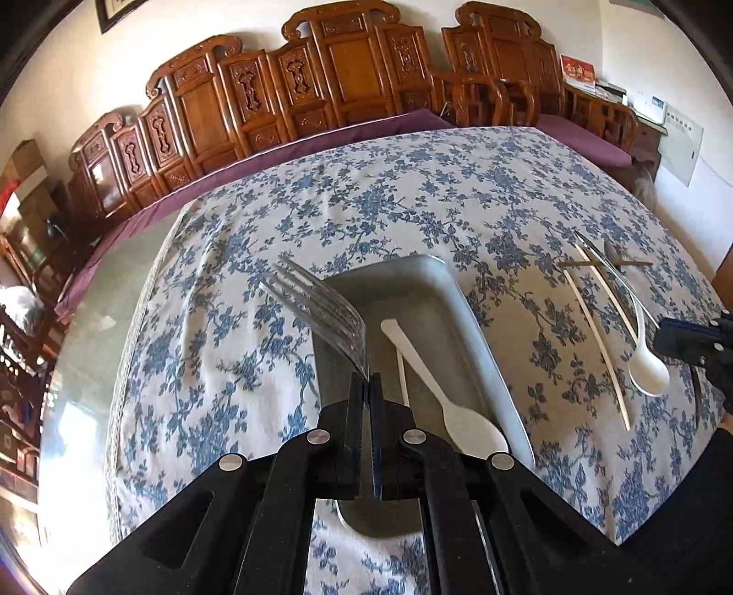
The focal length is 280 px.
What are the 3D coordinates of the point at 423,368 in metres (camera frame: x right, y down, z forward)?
(0.047, 0.048, 0.229)

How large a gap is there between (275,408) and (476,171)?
0.483 m

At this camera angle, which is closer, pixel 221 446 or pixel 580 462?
pixel 580 462

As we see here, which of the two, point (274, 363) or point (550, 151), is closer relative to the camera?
point (274, 363)

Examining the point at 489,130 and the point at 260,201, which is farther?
the point at 489,130

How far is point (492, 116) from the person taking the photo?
0.707 metres

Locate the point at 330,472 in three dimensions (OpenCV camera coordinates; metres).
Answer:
(-0.010, 0.046, 0.071)

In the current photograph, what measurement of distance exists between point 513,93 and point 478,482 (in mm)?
1116

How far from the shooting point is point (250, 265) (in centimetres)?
36.5

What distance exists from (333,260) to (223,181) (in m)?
0.900

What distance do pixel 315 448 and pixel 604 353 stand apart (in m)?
0.285

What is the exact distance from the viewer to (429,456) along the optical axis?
7.1 centimetres

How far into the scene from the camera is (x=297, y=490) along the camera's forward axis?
5.8cm

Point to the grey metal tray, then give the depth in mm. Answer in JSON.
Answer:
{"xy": [472, 330], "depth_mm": 206}

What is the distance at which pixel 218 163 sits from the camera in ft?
3.485

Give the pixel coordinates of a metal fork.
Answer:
[321,309]

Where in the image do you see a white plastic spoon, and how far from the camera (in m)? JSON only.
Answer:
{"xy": [440, 389], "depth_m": 0.220}

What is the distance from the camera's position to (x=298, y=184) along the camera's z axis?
0.498 m

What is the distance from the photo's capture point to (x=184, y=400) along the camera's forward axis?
0.257 metres

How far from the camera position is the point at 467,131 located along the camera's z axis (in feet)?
1.869
